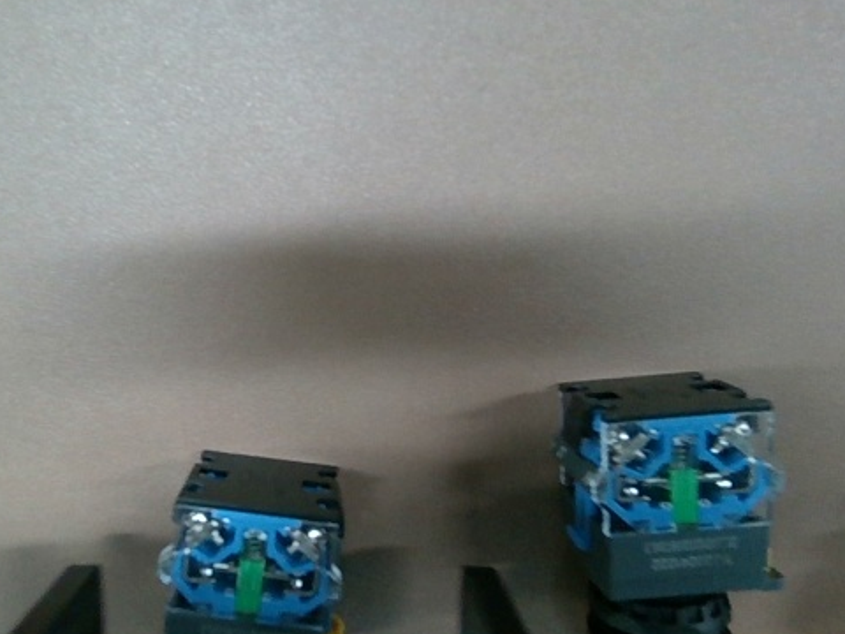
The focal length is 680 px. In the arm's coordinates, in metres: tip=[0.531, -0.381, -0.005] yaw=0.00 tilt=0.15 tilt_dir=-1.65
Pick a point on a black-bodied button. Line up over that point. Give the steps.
Black-bodied button: at (252, 576)
Going straight down, the gripper lands at: (281, 587)
Offset right in the picture: about -0.003 m
Offset up in the picture: about 0.019 m
Picture right, in the arm's axes = (cos(yaw), sin(yaw)) = (cos(0.00), sin(0.00)) = (1.000, 0.000)
Picture up, in the arm's axes = (-sin(yaw), cos(yaw)) = (0.000, 1.000)
Move = offset right * picture right + offset up * picture up = -0.003 * (1.000, 0.000) + 0.019 * (0.000, 1.000) = (-0.003, 0.019) m
Target = tip + move = (0.531, -0.381) + (-0.003, 0.019) = (0.528, -0.362) m
Length of the move = sqrt((-0.003)^2 + 0.019^2) = 0.019 m
Lined up before moving (within 0.02 m)? 0.019 < 0.02, so yes
